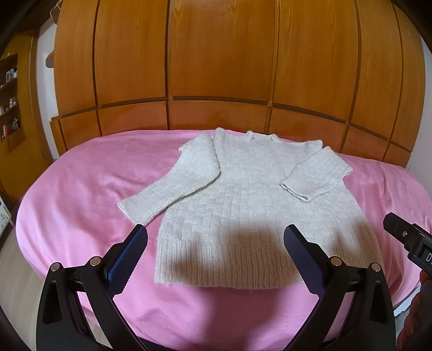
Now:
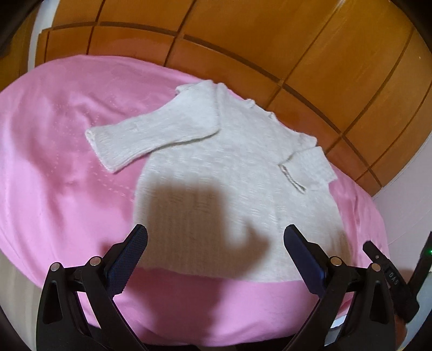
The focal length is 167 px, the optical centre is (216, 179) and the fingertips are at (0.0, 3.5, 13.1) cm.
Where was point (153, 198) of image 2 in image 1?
[169, 239]
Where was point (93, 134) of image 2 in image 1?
[123, 205]
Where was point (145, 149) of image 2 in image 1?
[161, 208]
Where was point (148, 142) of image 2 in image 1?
[162, 201]
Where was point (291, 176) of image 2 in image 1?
[292, 190]
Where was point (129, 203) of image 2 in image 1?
[154, 245]
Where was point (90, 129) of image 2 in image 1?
[120, 201]
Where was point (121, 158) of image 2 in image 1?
[145, 218]
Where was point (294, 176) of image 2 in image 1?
[295, 190]
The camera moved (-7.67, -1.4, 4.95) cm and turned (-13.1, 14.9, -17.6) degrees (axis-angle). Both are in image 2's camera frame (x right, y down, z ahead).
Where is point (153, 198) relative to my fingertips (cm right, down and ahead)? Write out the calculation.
Same point in image 1: (169, 239)
Lens distortion: small
Corrected for the turn = (169, 239) rotated by (13.1, -14.9, 17.6) degrees = (109, 179)
Parallax in x = 109 - 153 = -44 px
Pixels from centre = 109 - 216 = -107 px
Depth = (focal length * move right - pixels from centre * move ahead) / parallax = (167 * (-7.67) - (-107) * 4.95) / (-44) = (-1280.89 - (-529.65)) / (-44) = -751.24 / (-44) = 17.1 cm
Right of the camera: about -6.9 cm
Down from the camera: about 2.1 cm
Offset = (right, down, depth) - fingertips = (-6.9, 2.1, 17.1) - (0.0, 3.5, 13.1) = (-6.9, -1.4, 4.0) cm
Would the fingertips close on that exact spot? no
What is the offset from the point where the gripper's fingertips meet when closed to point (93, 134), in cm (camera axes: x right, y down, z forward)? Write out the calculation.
Same point in image 1: (123, 205)
Lens distortion: too large to triangulate
Depth: about 17.0 cm
Right of the camera: about -16.3 cm
Down from the camera: about -5.9 cm
Offset = (right, down, depth) - fingertips = (-16.3, -5.9, 17.0) - (0.0, 3.5, 13.1) = (-16.3, -9.4, 3.9) cm
Would the fingertips close on that exact spot? no
